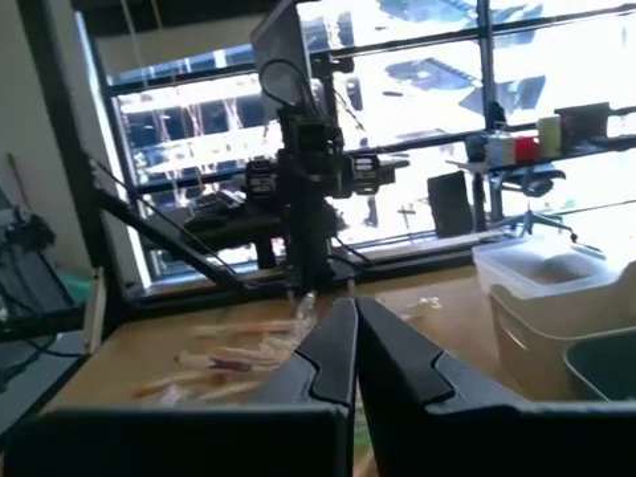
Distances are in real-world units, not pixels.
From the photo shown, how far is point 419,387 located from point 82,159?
2.504 feet

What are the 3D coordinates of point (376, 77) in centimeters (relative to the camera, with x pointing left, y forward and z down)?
(-50.8, 367.9, -138.2)

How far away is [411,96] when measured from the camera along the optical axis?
12.119 feet

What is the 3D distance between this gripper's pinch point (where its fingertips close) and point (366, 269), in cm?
66.3

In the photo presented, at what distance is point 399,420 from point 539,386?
38.3 cm

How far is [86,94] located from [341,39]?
209.0cm

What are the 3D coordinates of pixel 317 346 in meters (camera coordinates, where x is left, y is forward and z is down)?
(0.000, 0.076, 0.019)

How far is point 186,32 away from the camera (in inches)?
128.42

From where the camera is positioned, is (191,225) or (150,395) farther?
(191,225)

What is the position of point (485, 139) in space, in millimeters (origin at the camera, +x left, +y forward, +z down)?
(-1040, 2651, -612)

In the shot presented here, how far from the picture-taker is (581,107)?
247.8 cm

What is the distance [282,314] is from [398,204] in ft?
10.761

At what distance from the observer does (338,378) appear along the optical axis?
65 mm

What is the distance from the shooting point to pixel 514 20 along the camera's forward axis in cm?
356.4

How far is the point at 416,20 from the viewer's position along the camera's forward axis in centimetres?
358.5

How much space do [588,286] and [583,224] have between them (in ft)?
11.523

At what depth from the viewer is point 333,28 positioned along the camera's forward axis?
3.634 m

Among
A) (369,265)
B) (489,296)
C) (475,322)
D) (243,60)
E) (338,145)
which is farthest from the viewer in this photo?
(243,60)

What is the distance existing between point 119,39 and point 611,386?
378.5 centimetres

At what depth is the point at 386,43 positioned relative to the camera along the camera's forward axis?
11.913 ft

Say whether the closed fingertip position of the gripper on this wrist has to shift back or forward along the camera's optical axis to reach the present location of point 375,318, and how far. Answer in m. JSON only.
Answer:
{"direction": "back", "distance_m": 0.020}

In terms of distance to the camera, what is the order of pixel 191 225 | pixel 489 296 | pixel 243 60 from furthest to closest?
1. pixel 243 60
2. pixel 191 225
3. pixel 489 296

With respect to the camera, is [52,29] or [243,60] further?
[243,60]

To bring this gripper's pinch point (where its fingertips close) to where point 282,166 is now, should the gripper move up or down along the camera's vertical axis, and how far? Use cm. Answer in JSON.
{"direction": "up", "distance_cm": 11.5}

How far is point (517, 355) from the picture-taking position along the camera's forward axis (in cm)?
41.6

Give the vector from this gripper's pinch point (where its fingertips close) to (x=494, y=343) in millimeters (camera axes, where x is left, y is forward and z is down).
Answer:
(-199, 397, 106)

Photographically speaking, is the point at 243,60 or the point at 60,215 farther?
the point at 243,60
